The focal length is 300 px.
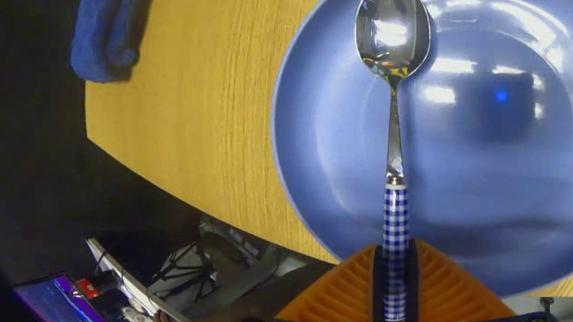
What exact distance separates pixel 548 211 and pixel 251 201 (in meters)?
0.205

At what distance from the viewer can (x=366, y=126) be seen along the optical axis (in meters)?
0.159

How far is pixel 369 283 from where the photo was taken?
4.12 inches

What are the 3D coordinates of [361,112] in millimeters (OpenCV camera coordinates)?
(40, -30, 159)

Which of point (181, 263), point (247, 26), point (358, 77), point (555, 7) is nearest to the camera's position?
point (555, 7)

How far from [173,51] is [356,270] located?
0.267 metres

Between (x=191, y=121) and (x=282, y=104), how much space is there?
0.456ft

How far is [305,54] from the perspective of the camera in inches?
5.75

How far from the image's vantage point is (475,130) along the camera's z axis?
128 mm

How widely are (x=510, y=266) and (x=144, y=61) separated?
0.389 m

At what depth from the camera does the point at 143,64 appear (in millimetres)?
310

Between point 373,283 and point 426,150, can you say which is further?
point 426,150

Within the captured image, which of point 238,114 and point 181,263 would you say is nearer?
point 238,114

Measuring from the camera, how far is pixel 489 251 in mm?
132

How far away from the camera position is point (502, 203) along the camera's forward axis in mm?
126

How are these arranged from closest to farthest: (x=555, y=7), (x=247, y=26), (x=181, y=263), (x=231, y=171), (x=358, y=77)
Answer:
(x=555, y=7) → (x=358, y=77) → (x=247, y=26) → (x=231, y=171) → (x=181, y=263)

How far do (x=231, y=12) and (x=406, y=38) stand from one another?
0.151 metres

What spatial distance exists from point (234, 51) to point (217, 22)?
0.040m

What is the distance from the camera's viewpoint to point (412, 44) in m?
0.125

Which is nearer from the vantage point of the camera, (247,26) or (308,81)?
(308,81)

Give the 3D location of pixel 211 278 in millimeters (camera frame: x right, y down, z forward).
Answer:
(-363, 569, 1196)

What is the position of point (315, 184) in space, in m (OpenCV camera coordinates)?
(0.016, 0.015, 0.172)

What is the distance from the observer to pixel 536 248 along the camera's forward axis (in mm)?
113
